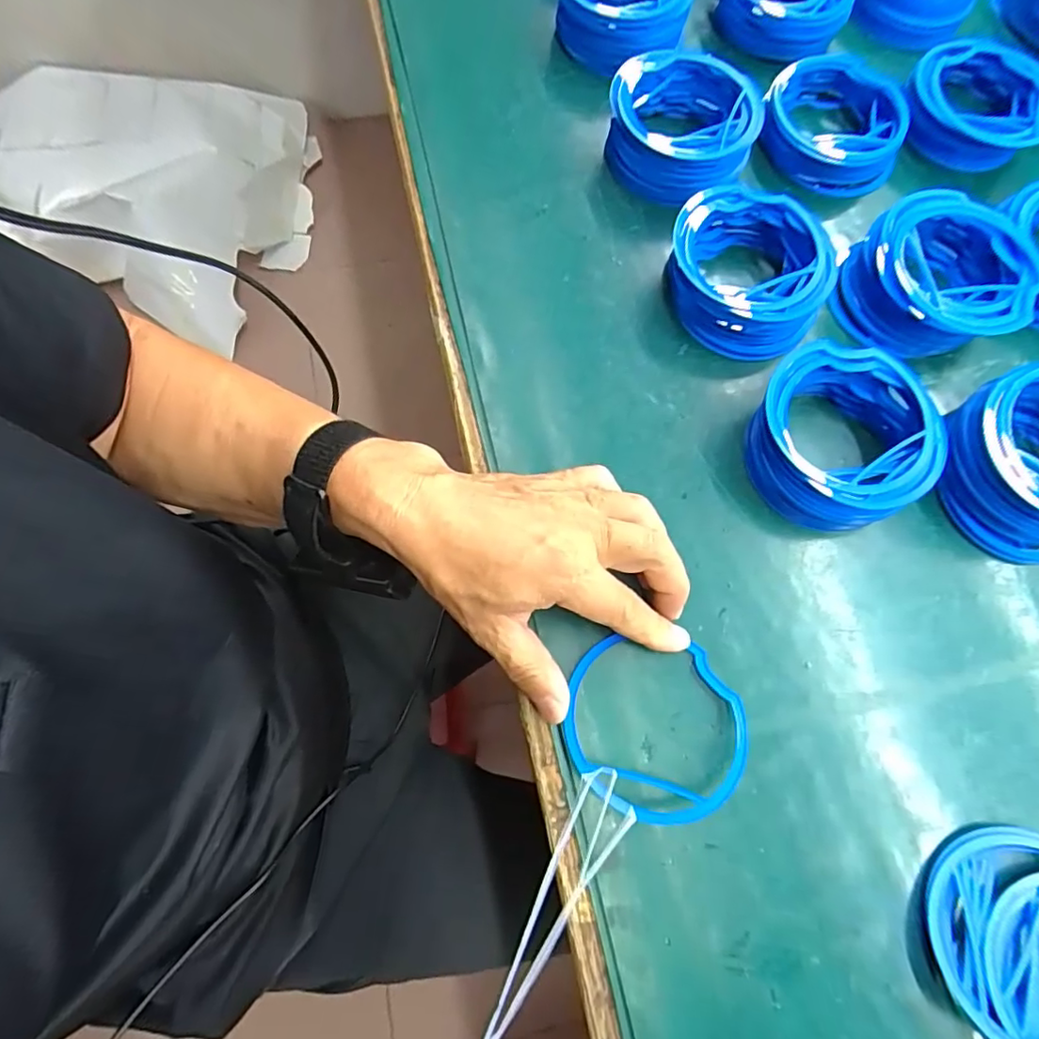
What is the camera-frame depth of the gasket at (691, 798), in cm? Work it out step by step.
Edge pixels: (692, 642), (692, 823)
Real span across the line of sight ≈ 9.3 cm
Apparent span = 823 - 642 = 181 px
Focal length ≈ 570 px
Depth = focal length * real span / apparent span = 570 * 9.3 / 181 = 29.3 cm
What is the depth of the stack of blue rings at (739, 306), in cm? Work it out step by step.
Edge pixels: (745, 184), (745, 361)
Real span across the line of sight ≈ 11.4 cm
Apparent span = 361 - 184 = 177 px
Depth = focal length * real span / apparent span = 570 * 11.4 / 177 = 36.7 cm
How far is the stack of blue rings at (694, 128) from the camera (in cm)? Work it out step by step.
Edge pixels: (609, 126), (762, 126)
Real span across the line of sight ≈ 10.7 cm
Apparent span = 762 - 609 = 153 px
Depth = focal length * real span / apparent span = 570 * 10.7 / 153 = 39.9 cm
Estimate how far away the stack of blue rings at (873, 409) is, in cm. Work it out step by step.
Edge pixels: (744, 437), (947, 437)
Real span across the line of sight ≈ 12.0 cm
Apparent span = 947 - 744 = 203 px
Depth = focal length * real span / apparent span = 570 * 12.0 / 203 = 33.7 cm
